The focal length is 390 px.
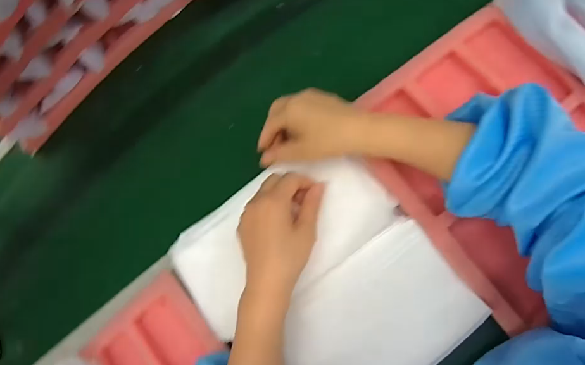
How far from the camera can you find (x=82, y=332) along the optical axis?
0.450 meters

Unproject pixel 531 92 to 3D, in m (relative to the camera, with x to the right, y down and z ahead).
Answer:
(0.220, -0.082, 0.304)

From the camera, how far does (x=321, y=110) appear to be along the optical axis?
0.381 meters

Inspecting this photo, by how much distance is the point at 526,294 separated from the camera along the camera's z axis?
1.097 ft

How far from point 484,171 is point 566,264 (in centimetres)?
11.4

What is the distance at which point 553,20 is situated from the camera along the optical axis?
1.154 feet

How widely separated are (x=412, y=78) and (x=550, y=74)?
17.5cm

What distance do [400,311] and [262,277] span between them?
0.136 m

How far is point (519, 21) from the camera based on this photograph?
380mm

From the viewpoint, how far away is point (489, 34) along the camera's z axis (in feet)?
1.352

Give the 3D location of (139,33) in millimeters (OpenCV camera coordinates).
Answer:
(-264, -244, 587)

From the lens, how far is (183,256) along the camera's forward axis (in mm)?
432

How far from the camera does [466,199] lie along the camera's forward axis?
1.067 ft

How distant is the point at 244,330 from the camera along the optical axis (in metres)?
0.352

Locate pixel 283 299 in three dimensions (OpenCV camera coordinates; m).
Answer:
(-0.010, 0.109, 0.353)
